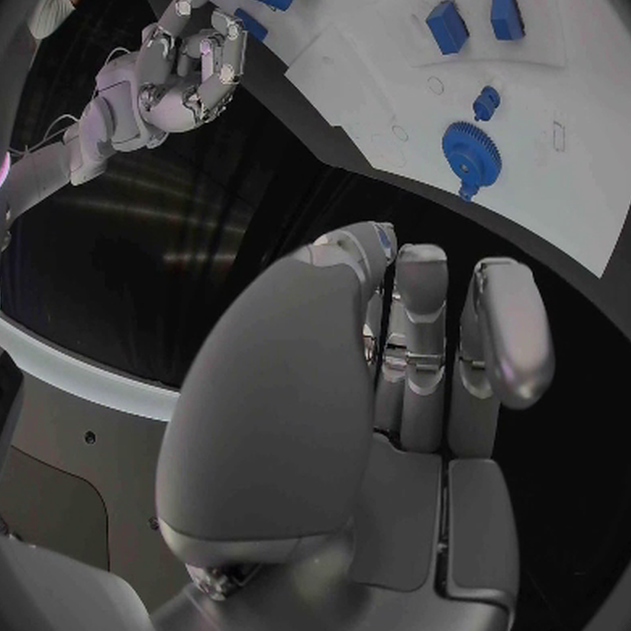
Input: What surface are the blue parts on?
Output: A white tabletop
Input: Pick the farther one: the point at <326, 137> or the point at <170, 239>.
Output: point at <170, 239>
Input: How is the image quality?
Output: Slightly soft, with dark edges and wide-angle distortion
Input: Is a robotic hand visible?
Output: Yes, robotic hands are visible.
